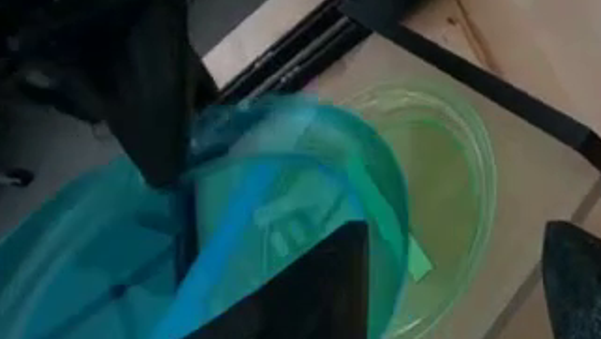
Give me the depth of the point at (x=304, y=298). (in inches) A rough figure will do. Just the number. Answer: 3
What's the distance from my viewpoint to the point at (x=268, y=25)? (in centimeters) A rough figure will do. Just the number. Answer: 79
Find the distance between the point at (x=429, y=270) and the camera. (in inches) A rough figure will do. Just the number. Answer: 12
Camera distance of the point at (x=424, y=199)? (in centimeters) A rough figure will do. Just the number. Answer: 32
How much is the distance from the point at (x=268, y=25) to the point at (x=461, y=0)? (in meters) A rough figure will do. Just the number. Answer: 0.30
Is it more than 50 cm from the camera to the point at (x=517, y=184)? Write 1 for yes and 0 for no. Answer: 0
